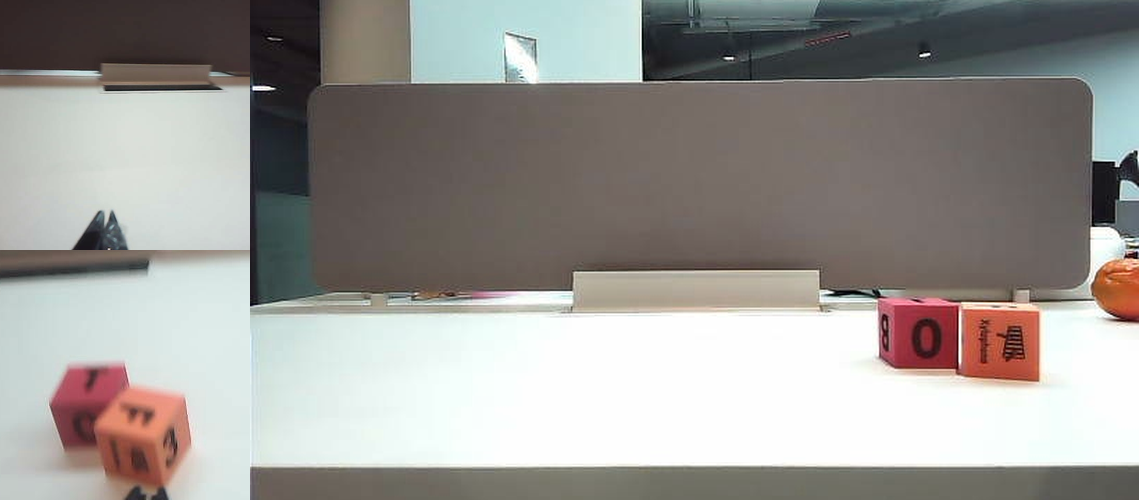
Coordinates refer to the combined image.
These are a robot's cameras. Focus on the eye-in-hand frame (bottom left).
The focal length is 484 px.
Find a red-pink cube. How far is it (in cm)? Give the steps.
Pixel: (87, 404)
Endpoints: (62, 443), (105, 364)
Size in pixels = √((105 − 62)² + (443 − 364)²) = 90 px
True size ≈ 7.2 cm
Depth = focal length × true size ÷ size in pixels = 484 × 7.2 ÷ 90 = 38.7 cm
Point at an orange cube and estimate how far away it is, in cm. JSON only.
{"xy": [145, 435], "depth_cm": 33.5}
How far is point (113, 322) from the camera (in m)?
0.582
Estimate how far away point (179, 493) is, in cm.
35.2
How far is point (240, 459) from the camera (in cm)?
37.3
